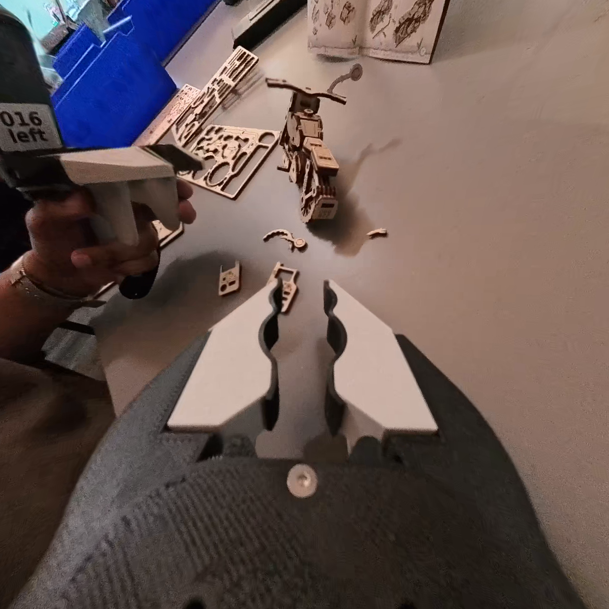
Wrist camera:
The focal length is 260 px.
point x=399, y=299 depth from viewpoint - 15.2 centimeters.
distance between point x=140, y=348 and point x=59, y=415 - 9.0 centimeters.
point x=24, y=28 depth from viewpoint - 17.0 centimeters.
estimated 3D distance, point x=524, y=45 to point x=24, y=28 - 34.2 centimeters.
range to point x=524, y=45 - 17.9 centimeters.
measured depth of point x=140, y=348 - 24.6 centimeters.
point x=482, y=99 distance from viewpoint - 17.8 centimeters.
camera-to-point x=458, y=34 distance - 21.3 centimeters.
